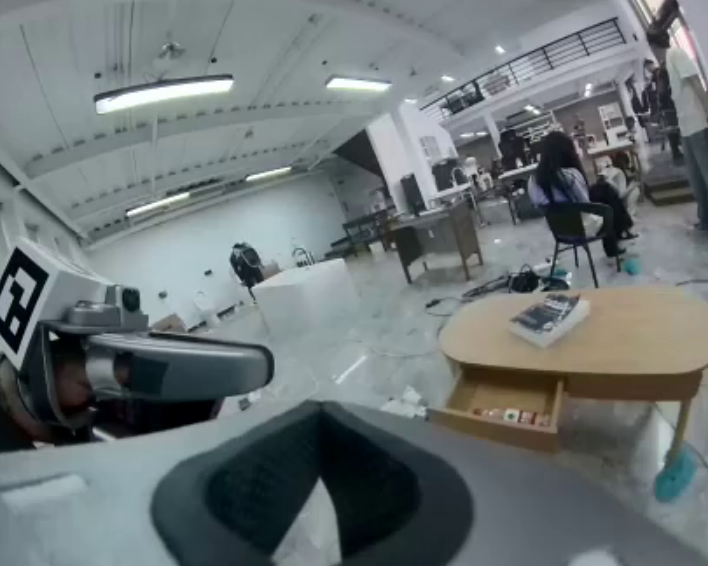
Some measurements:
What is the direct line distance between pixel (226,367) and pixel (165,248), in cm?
Approximately 534.6 cm.
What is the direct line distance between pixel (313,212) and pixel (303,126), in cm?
Approximately 168.3 cm.
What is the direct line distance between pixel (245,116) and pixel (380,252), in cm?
Approximately 360.3 cm.
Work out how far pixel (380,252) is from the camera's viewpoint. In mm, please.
It's 5517 mm away.
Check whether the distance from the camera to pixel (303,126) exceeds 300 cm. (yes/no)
yes
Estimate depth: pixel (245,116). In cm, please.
292.0 cm from the camera.
